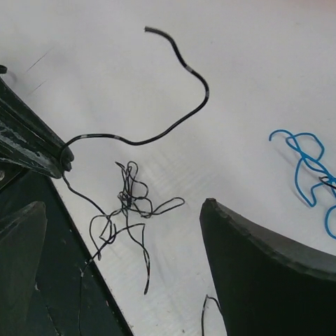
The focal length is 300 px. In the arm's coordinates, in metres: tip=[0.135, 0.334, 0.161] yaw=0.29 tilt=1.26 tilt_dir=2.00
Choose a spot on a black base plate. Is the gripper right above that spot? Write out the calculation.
Black base plate: pixel (66, 280)
Where the gripper would land: (187, 241)
Error right in the picture ≈ -0.128 m
Error up in the picture ≈ -0.034 m
Picture right, in the arm's axes = (cos(yaw), sin(yaw)) = (cos(0.29), sin(0.29)) = (0.958, 0.286)
Picture up, in the arm's axes = (-sin(yaw), cos(yaw)) = (-0.286, 0.958)
Move = error right · picture right + error up · picture up = -0.128 · (0.958, 0.286) + (-0.034) · (-0.286, 0.958) = (-0.113, -0.069) m
Target = tip + move = (0.135, 0.334) + (-0.113, -0.069) = (0.022, 0.265) m
Length of the move = √((-0.113)² + (-0.069)²) = 0.132 m
Lined up (within 0.02 m)? 0.132 ≥ 0.02, so no
